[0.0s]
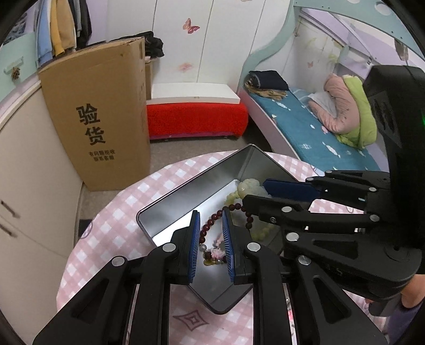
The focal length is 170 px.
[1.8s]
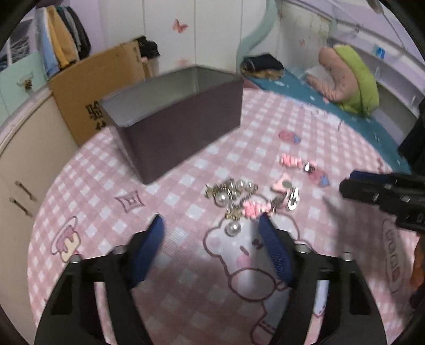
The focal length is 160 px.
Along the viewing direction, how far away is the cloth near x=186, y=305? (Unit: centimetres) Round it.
9cm
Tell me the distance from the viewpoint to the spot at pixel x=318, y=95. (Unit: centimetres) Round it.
102cm
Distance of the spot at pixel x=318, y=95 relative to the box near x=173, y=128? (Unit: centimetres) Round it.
145cm
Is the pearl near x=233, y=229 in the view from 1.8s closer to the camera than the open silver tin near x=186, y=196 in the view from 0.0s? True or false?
true
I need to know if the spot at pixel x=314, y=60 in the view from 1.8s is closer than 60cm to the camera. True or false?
false
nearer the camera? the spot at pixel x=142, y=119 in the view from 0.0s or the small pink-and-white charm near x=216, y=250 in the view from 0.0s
the small pink-and-white charm near x=216, y=250 in the view from 0.0s
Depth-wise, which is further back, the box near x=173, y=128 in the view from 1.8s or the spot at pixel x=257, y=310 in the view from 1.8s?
the box near x=173, y=128 in the view from 1.8s
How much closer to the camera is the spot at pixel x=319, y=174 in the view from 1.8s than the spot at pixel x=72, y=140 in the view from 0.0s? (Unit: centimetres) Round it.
43cm
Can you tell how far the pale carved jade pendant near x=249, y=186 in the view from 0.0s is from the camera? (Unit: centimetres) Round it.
16cm
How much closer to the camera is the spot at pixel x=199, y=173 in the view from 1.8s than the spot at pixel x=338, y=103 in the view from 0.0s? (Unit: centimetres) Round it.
84cm
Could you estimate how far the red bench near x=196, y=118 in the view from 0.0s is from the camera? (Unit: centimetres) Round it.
113cm
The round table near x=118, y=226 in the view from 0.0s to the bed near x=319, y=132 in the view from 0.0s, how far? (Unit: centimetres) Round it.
131cm
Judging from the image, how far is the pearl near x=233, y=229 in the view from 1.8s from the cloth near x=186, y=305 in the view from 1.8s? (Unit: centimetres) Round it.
7cm
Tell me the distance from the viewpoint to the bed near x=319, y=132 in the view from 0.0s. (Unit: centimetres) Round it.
103cm
